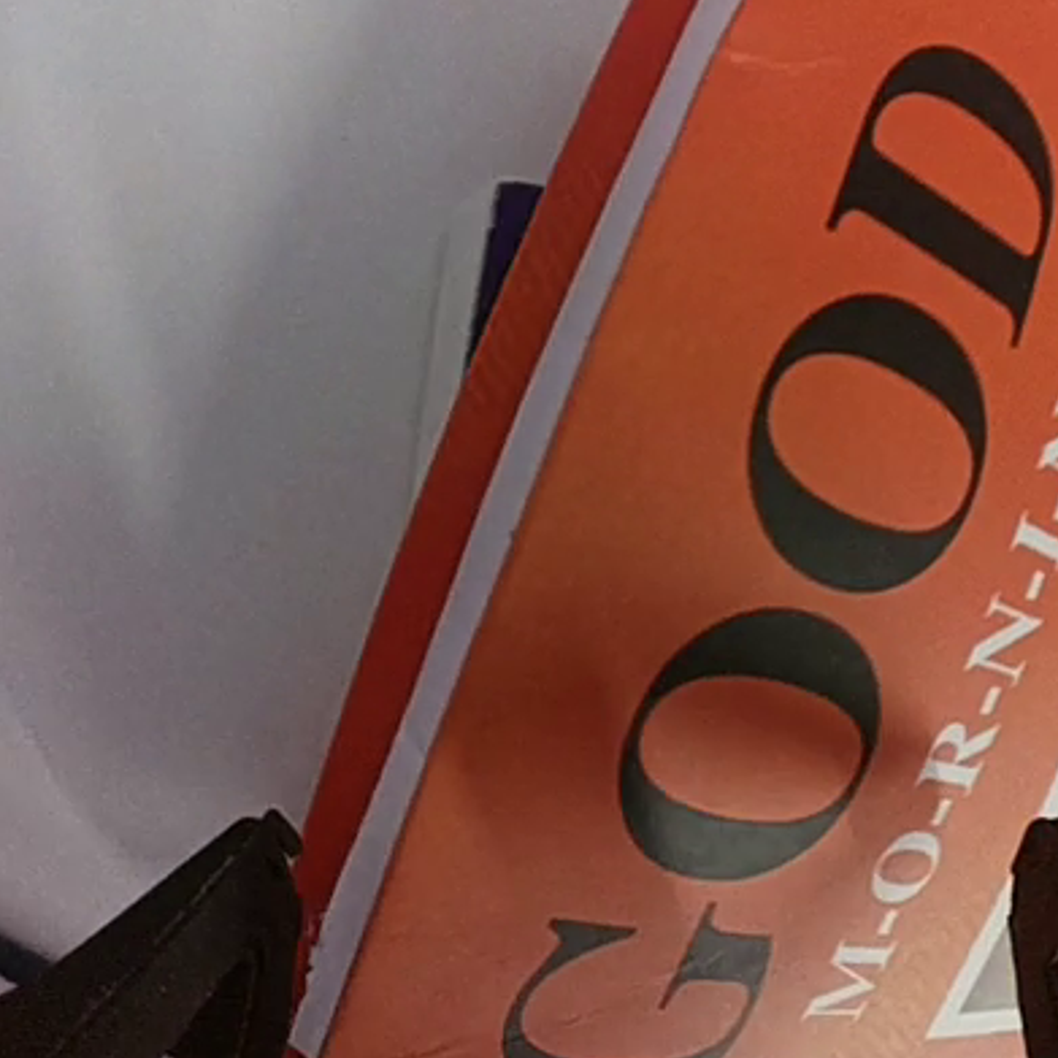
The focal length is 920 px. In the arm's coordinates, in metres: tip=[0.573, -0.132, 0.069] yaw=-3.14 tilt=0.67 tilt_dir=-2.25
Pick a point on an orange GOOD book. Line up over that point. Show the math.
Orange GOOD book: pixel (961, 483)
Going straight down, the gripper lands at: (663, 879)
Error right in the picture ≈ 0.028 m
Error up in the picture ≈ 0.045 m
Picture right, in the arm's axes = (cos(yaw), sin(yaw)) = (cos(-3.14), sin(-3.14)) = (-1.000, -0.002)
Picture up, in the arm's axes = (-sin(yaw), cos(yaw)) = (0.002, -1.000)
Move = error right · picture right + error up · picture up = 0.028 · (-1.000, -0.002) + 0.045 · (0.002, -1.000) = (-0.028, -0.045) m
New position = tip + move = (0.573, -0.132) + (-0.028, -0.045) = (0.545, -0.177) m
Length of the move = √((-0.028)² + (-0.045)²) = 0.053 m
Lined up before the move (within 0.02 m)? 0.053 ≥ 0.02, so no
